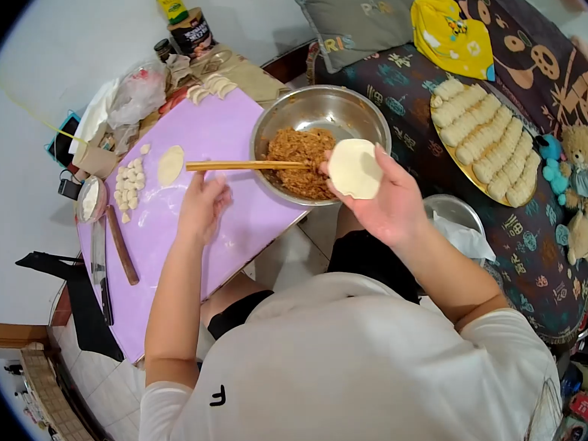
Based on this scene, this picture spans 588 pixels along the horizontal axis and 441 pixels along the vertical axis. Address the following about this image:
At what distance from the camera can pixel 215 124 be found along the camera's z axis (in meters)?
0.518

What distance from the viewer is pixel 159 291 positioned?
0.974 feet

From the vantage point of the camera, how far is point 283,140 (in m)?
0.414

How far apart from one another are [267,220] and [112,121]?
54.4 cm

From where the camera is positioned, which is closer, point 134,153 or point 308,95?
point 308,95

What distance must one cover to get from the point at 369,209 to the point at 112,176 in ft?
2.259

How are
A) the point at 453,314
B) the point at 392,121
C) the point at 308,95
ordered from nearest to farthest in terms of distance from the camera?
1. the point at 453,314
2. the point at 308,95
3. the point at 392,121

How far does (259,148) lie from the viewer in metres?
0.419

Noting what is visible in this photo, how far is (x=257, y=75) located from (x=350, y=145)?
1.356ft

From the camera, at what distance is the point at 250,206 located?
45.1cm

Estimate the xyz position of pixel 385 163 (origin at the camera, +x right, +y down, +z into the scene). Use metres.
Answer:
(0.100, -0.063, 0.238)

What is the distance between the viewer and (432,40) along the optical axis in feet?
1.777

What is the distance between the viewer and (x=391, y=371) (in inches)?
5.57

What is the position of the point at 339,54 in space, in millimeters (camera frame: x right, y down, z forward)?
(136, -529, 594)

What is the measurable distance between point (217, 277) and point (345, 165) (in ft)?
1.023

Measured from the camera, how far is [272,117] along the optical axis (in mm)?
425

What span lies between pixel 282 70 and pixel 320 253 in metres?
0.940

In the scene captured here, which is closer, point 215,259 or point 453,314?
point 453,314

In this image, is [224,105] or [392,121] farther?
[392,121]

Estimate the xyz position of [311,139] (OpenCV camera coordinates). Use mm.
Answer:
(32, -153, 421)

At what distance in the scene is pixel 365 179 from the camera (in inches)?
11.15

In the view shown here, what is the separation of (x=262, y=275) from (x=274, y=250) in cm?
11.9

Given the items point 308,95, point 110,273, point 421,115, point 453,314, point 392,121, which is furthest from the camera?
point 392,121
